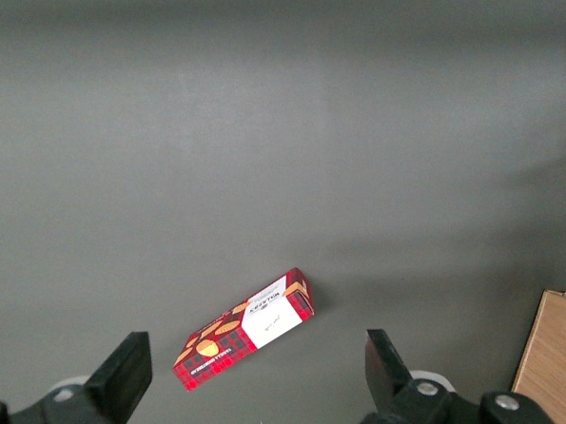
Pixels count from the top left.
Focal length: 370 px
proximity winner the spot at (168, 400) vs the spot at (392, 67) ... the spot at (392, 67)
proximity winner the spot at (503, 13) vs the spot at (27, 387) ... the spot at (503, 13)
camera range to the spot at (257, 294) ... 557 mm
